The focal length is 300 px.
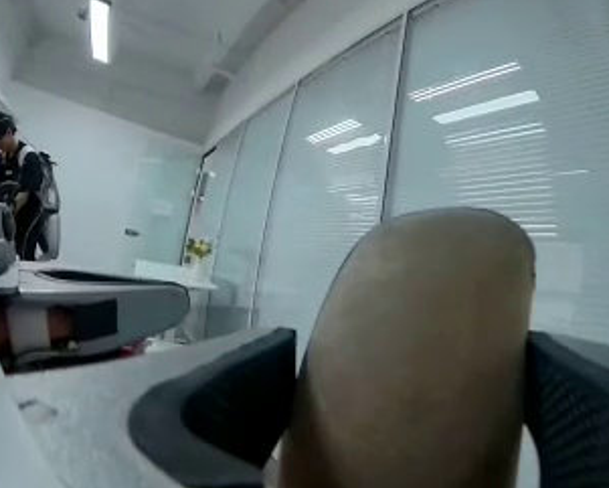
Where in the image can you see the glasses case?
[413,428]

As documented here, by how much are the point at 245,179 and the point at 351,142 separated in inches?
55.89

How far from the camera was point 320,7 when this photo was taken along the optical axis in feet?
6.87

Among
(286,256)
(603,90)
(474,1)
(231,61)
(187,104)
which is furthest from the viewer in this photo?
(187,104)

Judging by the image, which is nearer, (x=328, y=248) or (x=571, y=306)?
(x=571, y=306)

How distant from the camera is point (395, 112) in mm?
1166

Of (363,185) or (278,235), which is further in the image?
(278,235)

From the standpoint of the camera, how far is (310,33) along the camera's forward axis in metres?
2.11

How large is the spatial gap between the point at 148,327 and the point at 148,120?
5.02m

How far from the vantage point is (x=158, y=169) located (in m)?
4.41

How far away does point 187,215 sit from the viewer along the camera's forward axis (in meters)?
4.61

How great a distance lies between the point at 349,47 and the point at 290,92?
0.75 meters

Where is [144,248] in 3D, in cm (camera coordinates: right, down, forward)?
(-222.2, 10.4, 436.4)

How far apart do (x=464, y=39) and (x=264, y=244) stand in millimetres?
1649

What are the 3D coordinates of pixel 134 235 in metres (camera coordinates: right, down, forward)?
(-2.353, -0.051, 4.305)

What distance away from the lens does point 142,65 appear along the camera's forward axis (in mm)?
4166

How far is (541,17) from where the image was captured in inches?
23.98

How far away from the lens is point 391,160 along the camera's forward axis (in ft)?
3.77
